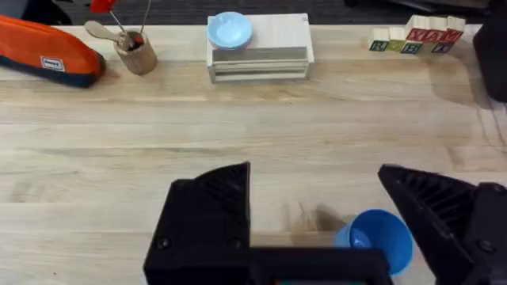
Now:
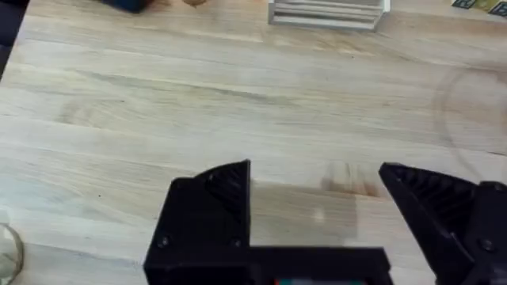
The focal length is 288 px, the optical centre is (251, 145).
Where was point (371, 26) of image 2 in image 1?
[303, 75]
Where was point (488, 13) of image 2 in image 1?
[400, 52]
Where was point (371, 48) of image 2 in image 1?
[307, 94]
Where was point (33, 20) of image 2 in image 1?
out of view
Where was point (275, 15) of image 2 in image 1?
[217, 75]
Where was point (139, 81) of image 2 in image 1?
[92, 151]
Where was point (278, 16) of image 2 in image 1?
[220, 76]
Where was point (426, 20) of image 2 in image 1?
[350, 64]
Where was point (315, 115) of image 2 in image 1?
[264, 161]
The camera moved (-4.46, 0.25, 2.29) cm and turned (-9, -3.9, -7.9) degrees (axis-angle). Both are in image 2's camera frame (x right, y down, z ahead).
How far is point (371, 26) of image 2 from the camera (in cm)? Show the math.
Same point in image 1: (303, 75)
Lens distortion: small
Corrected for the turn = (303, 75) rotated by (9, 3.9, 7.9) degrees = (340, 33)
Disparity in x = 340 - 371 = -31 px
Pixels from centre = 340 - 251 = 89 px
Depth = (focal length * move right - pixels from centre * move ahead) / disparity = (288 * (-4.46) - 89 * 2.29) / (-31) = (-1284.48 - 203.81) / (-31) = -1488.29 / (-31) = 48.0 cm
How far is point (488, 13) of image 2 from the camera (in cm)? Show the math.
Same point in image 1: (400, 52)
Lens distortion: small
Corrected for the turn = (400, 52) rotated by (9, 3.9, 7.9) degrees = (452, 20)
Disparity in x = 452 - 488 = -36 px
Pixels from centre = 452 - 251 = 201 px
Depth = (focal length * move right - pixels from centre * move ahead) / disparity = (288 * (-4.46) - 201 * 2.29) / (-36) = (-1284.48 - 460.29) / (-36) = -1744.77 / (-36) = 48.5 cm
